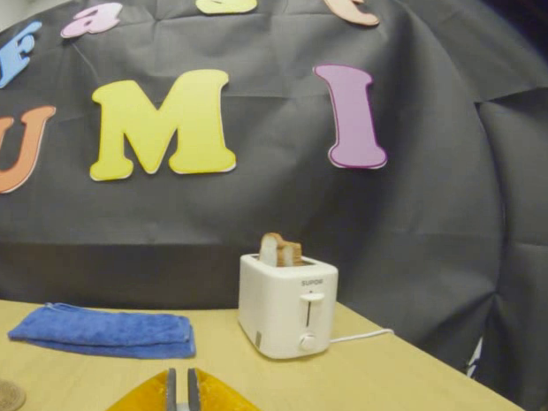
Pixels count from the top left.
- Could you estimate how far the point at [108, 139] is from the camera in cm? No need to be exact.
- Measured from the camera, the point at [108, 139] is 61 centimeters away.
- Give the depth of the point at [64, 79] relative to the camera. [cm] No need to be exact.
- The point at [64, 79] has a depth from the camera of 63 centimeters.
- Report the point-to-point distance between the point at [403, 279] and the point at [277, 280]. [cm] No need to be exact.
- Going straight from the point at [403, 279] to the point at [277, 280] covers 40 centimeters.
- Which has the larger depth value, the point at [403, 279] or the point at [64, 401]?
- Between the point at [403, 279] and the point at [64, 401], the one lying at greater depth is the point at [403, 279].
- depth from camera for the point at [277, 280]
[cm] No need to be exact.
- From the lens, the point at [277, 280] is about 39 centimeters away.
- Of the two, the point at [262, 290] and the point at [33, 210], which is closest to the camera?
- Between the point at [262, 290] and the point at [33, 210], the one more in the foreground is the point at [262, 290].
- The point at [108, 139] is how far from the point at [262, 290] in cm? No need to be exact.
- distance from the point at [262, 290] to the point at [108, 139] is roughly 55 centimeters
